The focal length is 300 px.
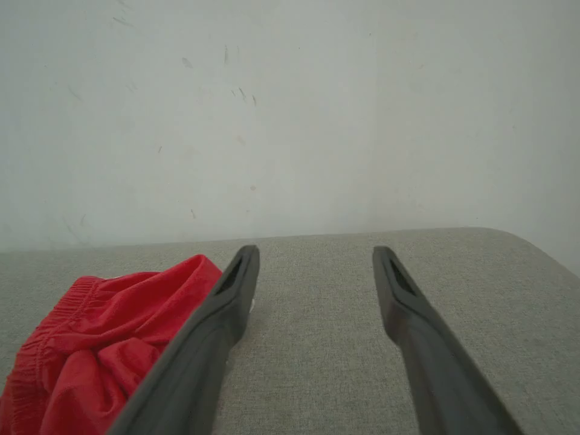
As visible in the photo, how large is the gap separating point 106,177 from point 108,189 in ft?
0.081

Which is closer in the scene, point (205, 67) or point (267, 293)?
point (267, 293)

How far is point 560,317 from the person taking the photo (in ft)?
0.852

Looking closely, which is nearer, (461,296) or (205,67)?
(461,296)

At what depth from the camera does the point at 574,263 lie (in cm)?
59.5

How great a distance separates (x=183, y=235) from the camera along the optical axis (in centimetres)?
63.4

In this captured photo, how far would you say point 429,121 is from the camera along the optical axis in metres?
0.488

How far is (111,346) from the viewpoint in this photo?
0.198 meters

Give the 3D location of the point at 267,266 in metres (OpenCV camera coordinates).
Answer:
(-0.028, 0.062, 0.381)

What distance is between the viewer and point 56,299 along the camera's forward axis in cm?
35.3

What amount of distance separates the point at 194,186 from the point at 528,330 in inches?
21.25

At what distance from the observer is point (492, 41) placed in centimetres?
42.4

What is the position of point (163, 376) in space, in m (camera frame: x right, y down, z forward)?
(-0.026, 0.033, 0.063)

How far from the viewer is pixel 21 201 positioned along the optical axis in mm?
623

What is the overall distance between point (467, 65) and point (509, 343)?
1.368 ft

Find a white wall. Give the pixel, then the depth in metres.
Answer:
(319, 120), 0.498 metres

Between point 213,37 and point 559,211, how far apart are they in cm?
71.0

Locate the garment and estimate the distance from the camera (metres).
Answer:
(95, 338), 0.202 metres

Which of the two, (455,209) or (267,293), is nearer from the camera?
(267,293)
